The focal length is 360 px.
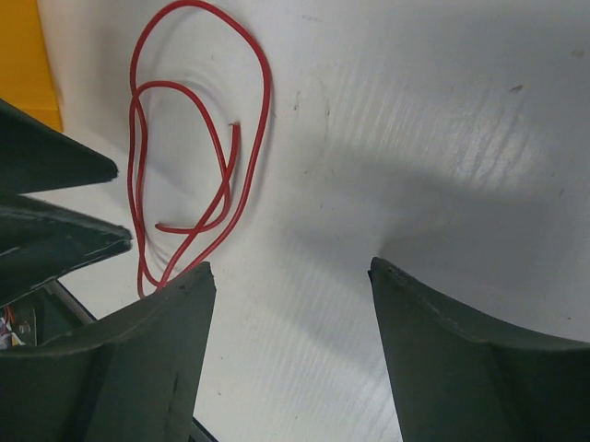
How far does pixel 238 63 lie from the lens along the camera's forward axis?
0.185 metres

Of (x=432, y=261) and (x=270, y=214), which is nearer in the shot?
(x=432, y=261)

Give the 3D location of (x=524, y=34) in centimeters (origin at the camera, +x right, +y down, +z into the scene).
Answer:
(7.8, -6.4, 12.1)

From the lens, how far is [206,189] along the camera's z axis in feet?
0.699

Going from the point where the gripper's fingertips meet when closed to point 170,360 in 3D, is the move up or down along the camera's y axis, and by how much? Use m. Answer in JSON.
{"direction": "down", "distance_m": 0.019}

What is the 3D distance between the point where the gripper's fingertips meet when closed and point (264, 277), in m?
0.056

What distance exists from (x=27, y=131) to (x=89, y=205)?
0.113m

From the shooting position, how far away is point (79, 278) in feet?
1.073

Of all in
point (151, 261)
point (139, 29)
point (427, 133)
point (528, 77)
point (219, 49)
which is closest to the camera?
point (528, 77)

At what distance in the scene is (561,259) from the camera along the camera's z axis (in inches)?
4.98

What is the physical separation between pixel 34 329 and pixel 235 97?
0.371 m

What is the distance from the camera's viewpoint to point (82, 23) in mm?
251

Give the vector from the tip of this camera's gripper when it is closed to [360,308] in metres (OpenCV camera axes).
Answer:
(0.033, 0.023, 0.023)

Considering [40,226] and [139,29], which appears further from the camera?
[139,29]

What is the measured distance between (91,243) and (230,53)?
11.8 cm

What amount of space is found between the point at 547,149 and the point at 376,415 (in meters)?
0.142

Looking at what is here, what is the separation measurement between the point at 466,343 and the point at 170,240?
0.687ft

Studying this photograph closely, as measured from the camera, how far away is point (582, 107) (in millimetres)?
116

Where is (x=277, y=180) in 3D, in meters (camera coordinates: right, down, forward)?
(-0.009, -0.022, 0.185)

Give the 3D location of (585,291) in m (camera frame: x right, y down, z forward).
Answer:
(0.102, 0.024, 0.125)

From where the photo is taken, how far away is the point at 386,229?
159 mm

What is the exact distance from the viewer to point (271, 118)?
0.180 meters

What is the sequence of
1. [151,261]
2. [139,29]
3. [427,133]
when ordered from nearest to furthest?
[427,133] → [139,29] → [151,261]

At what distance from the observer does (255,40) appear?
176 millimetres

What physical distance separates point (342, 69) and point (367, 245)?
0.079m

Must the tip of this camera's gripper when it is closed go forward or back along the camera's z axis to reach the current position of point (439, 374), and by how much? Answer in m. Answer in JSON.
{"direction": "back", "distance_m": 0.069}

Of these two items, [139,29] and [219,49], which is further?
[139,29]
